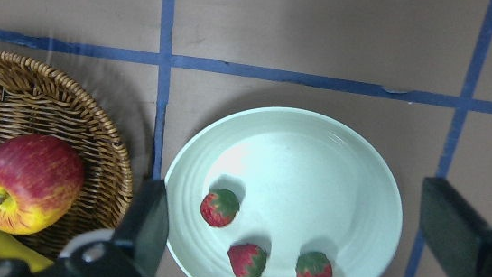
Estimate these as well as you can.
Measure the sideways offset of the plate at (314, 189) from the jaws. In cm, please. right by 2.8 cm
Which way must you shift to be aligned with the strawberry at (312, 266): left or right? right
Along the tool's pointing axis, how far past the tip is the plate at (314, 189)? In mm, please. about 178 mm
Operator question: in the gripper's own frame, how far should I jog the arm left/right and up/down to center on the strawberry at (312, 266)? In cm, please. right by 2.6 cm; down by 14.9 cm
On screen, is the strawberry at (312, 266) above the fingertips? no
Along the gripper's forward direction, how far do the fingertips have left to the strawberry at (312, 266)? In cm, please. about 16.3 cm
